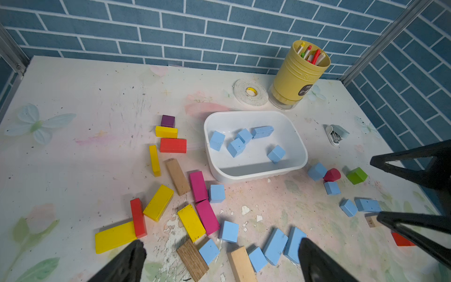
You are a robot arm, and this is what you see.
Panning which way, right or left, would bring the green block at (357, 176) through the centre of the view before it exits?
Right.
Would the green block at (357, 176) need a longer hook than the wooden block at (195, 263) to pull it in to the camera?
Yes.
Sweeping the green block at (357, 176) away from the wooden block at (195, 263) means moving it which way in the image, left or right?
Right.
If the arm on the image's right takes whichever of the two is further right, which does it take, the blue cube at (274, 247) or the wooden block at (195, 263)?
The blue cube.
